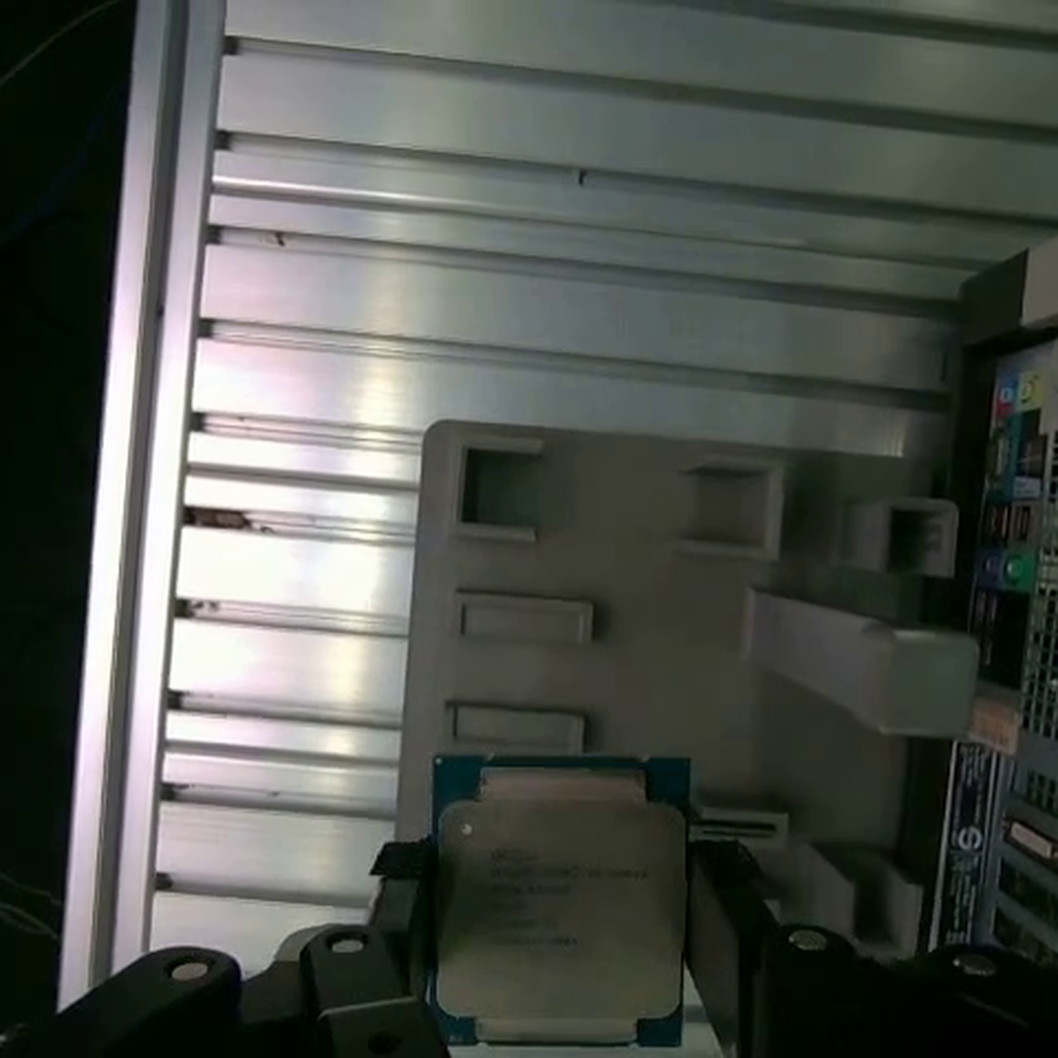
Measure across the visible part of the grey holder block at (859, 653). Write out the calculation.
True span ~ 2.8 cm
Edge pixels: (847, 711), (867, 618)
Apparent span = sqrt((867 - 847)**2 + (711 - 618)**2) = 95 px
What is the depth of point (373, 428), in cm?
37.0
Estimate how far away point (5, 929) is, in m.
1.192
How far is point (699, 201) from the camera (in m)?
0.371
